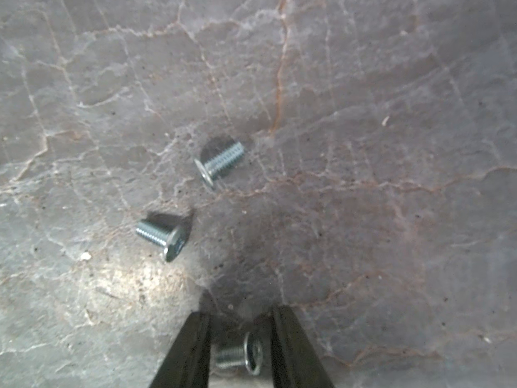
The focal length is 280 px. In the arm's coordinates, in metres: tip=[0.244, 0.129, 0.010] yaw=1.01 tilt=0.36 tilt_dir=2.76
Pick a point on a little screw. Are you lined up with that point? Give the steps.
Little screw: pixel (244, 354)
Where the gripper would land: (243, 325)
Gap right in the picture: about 0.001 m
Gap up in the picture: about -0.009 m
Picture right, in the arm's axes = (cos(yaw), sin(yaw)) = (cos(1.01), sin(1.01)) = (0.532, 0.847)
Picture up, in the arm's axes = (-sin(yaw), cos(yaw)) = (-0.847, 0.532)
Move = gap right * picture right + gap up * picture up = 0.001 * (0.532, 0.847) + (-0.009) * (-0.847, 0.532) = (0.008, -0.004) m
Target = tip + move = (0.244, 0.129) + (0.008, -0.004) = (0.252, 0.125) m
Distance to move = sqrt(0.008^2 + (-0.004)^2) = 0.009 m
Lined up (within 0.02 m)? 0.009 < 0.02, so yes
